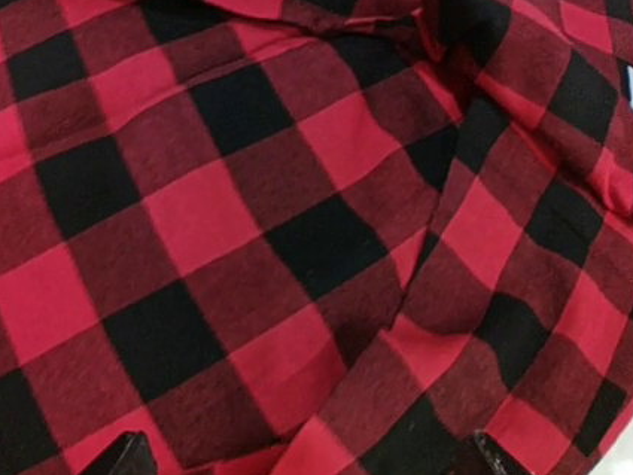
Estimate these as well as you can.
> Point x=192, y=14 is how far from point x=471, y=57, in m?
0.148 m
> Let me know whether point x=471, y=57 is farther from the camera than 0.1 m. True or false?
true
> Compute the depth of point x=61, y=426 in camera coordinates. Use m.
0.174 m
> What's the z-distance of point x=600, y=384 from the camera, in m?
0.211 m
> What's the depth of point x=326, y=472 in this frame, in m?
0.176 m
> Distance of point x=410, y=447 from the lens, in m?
0.186 m
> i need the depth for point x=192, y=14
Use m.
0.248 m
